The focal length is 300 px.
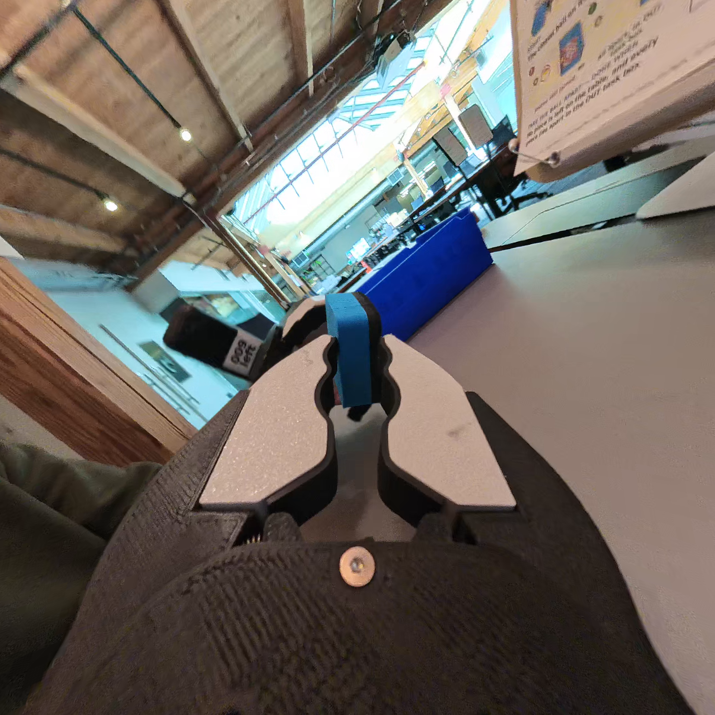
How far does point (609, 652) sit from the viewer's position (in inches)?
1.63

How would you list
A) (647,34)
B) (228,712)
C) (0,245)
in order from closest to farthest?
(228,712) < (647,34) < (0,245)

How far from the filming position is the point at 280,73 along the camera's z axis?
4.134 m

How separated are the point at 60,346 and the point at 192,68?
3945 millimetres

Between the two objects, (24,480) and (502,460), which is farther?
(24,480)

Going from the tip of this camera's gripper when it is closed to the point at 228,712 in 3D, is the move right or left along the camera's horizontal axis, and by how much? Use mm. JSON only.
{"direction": "left", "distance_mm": 16}

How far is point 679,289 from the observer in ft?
0.657

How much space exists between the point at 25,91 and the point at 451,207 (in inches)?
141.50

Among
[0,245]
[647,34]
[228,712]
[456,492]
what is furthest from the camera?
[0,245]

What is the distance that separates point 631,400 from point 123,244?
5.881 meters

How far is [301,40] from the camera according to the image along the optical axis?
11.945 ft

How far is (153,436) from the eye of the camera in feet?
2.690

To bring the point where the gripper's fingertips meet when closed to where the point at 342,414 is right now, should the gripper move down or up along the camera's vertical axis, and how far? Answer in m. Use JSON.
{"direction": "down", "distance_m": 0.090}

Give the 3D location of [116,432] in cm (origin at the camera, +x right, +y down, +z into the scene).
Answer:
(-64.1, 20.0, 79.8)

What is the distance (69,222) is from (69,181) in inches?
29.31

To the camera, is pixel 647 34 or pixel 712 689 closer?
pixel 712 689

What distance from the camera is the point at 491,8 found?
4.997 metres

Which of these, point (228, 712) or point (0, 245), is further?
point (0, 245)

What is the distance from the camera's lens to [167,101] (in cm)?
326.7

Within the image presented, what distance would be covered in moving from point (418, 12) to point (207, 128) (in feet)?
11.955

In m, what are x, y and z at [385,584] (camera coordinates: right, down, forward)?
(0.004, 0.036, 0.048)

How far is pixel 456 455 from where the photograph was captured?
74 mm

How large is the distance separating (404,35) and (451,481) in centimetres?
606.1

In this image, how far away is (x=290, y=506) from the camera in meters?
0.067

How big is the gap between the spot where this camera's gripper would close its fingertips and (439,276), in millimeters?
385

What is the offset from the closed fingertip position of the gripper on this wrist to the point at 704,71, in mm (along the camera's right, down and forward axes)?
(191, -150, 21)

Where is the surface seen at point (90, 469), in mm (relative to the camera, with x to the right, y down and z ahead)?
(-340, 142, 382)
